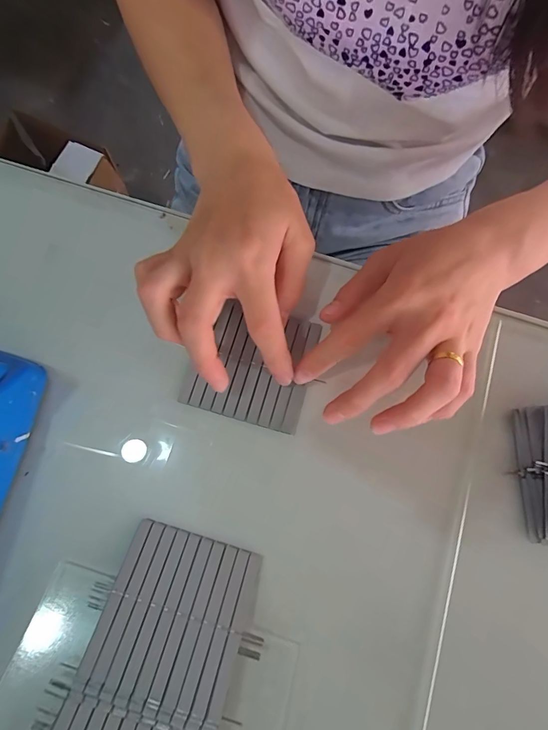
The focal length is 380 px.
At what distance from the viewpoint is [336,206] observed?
0.362 meters

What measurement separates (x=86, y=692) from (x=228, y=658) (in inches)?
2.89

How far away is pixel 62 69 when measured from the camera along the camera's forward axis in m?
1.562

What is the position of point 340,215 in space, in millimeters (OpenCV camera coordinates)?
(64, -145, 369)

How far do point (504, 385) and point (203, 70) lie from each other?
0.961 ft

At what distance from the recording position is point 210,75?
262 millimetres

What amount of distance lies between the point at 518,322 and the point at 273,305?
0.571ft

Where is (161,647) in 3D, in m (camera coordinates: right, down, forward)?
(-0.061, 0.155, 0.209)

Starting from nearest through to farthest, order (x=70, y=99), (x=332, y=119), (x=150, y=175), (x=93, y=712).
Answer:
(x=93, y=712) < (x=332, y=119) < (x=150, y=175) < (x=70, y=99)

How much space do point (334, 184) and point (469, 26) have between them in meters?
0.151

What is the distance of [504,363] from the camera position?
25.5 centimetres

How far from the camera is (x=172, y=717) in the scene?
0.644 ft

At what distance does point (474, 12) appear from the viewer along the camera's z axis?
19.4 cm

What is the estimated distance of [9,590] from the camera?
9.02 inches

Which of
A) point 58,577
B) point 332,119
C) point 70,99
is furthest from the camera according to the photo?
point 70,99

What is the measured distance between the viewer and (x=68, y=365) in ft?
0.870

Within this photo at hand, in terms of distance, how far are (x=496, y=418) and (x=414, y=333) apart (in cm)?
9.2

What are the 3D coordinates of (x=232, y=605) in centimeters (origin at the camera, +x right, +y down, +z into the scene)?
(-2.4, 13.8, 22.0)

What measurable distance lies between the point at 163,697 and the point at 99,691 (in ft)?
0.109

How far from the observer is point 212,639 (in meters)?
0.212

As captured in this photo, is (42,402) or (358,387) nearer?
(358,387)

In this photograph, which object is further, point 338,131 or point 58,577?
point 338,131

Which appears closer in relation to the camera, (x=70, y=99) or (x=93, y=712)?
(x=93, y=712)
